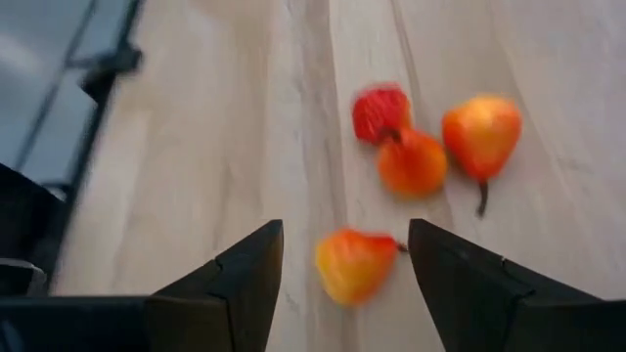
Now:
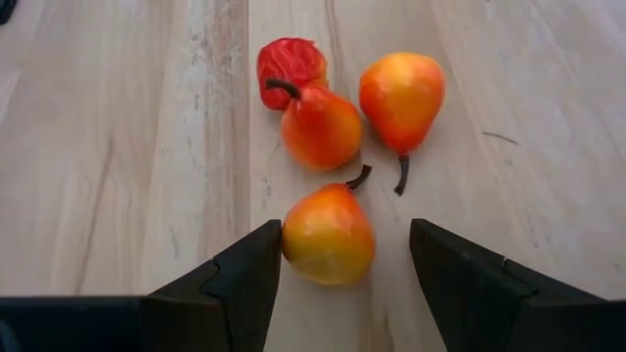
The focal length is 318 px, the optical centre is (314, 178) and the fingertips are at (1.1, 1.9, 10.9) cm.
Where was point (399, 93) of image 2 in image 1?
[480, 133]
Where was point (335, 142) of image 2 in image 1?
[425, 175]
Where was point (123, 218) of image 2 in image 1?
[243, 232]
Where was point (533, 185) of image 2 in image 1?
[610, 210]
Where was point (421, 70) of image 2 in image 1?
[499, 114]
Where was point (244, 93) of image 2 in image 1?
[335, 126]
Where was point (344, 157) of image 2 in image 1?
[432, 188]
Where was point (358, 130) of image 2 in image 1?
[444, 163]
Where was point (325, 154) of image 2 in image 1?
[416, 184]
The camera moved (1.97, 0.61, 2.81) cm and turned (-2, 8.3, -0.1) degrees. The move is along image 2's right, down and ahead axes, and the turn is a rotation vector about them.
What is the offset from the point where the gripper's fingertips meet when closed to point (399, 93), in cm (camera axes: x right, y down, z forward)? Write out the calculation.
Same point in image 1: (480, 133)
Lens distortion: small
Corrected for the turn = (480, 133) rotated by (2, -8.3, 0.1) degrees = (426, 125)
Disparity in y = 125 − 93 = 32 px
Pixels from centre = 125 − 178 = -53 px
Depth = (focal length × move down − pixels from centre × move ahead) / disparity = (318 × 0.61 − (-53) × 2.81) / 32 = (193.98 − (-148.93)) / 32 = 342.91 / 32 = 10.7 cm
Right of the camera = (x − centre x) × depth / focal length = (399 − 314) × 10.7 / 318 = 2.9 cm
Down from the camera = (y − centre y) × depth / focal length = (93 − 178) × 10.7 / 318 = -2.9 cm
Offset = (right, down, depth) − fingertips = (2.9, -2.9, 10.7) − (1.1, 1.9, 10.9) = (1.8, -4.8, -0.2) cm
Between the fingers? no
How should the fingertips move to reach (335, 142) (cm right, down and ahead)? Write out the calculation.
Same point in image 1: (425, 175)
Lens distortion: small
Corrected for the turn = (425, 175) rotated by (2, -8.3, 0.1) degrees = (376, 164)
Disparity in x = 376 − 335 = 41 px
Pixels from centre = 376 − 314 = 62 px
Depth = (focal length × move right − pixels from centre × move ahead) / disparity = (318 × 1.97 − 62 × 2.81) / 41 = (626.46 − 174.22) / 41 = 452.24 / 41 = 11.0 cm
Right of the camera = (x − centre x) × depth / focal length = (335 − 314) × 11.0 / 318 = 0.7 cm
Down from the camera = (y − centre y) × depth / focal length = (142 − 178) × 11.0 / 318 = -1.2 cm
Offset = (right, down, depth) − fingertips = (0.7, -1.2, 11.0) − (1.1, 1.9, 10.9) = (-0.4, -3.1, 0.1) cm
Between the fingers? no
